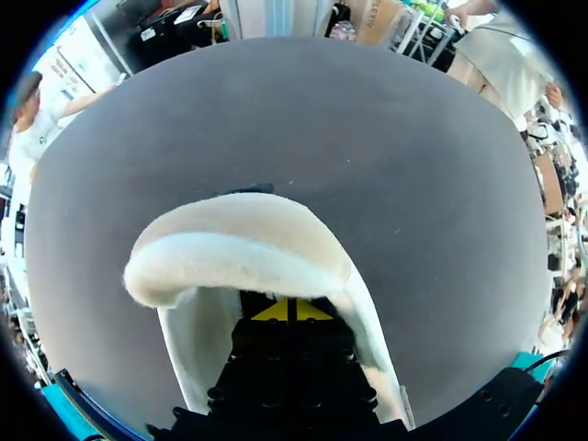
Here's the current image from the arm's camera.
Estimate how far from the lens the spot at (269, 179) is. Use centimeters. It's roughly 15.1 cm from the lens.
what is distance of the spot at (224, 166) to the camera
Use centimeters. Its depth is about 15.1 cm.
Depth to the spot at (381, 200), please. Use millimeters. The spot at (381, 200) sits about 151 mm away.
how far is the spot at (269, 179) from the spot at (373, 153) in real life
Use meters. Just about 0.097 m.
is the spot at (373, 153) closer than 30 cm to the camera Yes
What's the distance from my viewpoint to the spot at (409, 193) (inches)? Approximately 6.0 in.
